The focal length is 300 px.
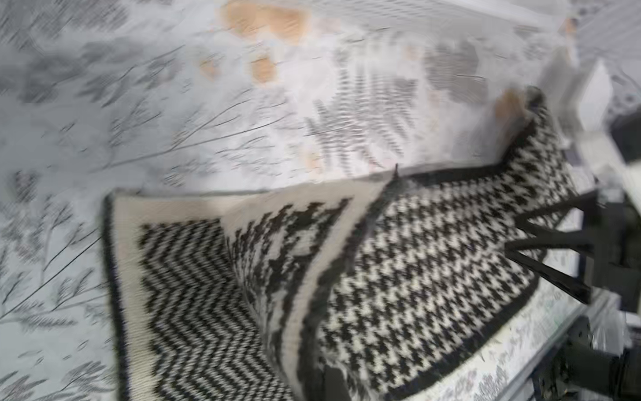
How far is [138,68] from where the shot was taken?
7.81 inches

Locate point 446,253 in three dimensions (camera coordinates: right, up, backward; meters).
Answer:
(0.148, -0.059, -0.350)

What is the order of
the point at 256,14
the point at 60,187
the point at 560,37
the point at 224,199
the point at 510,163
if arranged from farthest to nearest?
the point at 560,37 > the point at 510,163 > the point at 256,14 > the point at 224,199 > the point at 60,187

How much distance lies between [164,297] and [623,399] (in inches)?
24.23

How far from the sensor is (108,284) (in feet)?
0.601

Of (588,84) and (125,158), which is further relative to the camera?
(588,84)

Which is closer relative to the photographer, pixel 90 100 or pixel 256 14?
pixel 90 100

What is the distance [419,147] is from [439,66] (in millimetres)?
99

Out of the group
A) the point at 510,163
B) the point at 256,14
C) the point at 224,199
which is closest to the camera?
the point at 224,199

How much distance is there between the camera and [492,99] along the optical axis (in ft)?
1.372

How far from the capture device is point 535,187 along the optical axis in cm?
43.1

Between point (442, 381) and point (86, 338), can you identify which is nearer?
point (86, 338)

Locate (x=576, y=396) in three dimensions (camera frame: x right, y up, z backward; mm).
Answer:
(424, -306, -487)

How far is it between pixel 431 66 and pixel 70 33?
0.333 meters

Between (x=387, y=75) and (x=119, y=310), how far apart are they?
0.990 feet

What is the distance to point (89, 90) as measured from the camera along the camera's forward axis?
184mm

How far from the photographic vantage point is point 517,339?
16.93 inches

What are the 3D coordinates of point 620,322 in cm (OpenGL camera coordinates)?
(65.1, -25.0, -64.5)

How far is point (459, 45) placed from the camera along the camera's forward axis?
15.09 inches

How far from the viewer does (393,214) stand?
31.1 cm

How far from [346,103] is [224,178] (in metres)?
0.136

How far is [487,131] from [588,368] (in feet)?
1.276

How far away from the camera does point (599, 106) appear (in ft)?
1.589
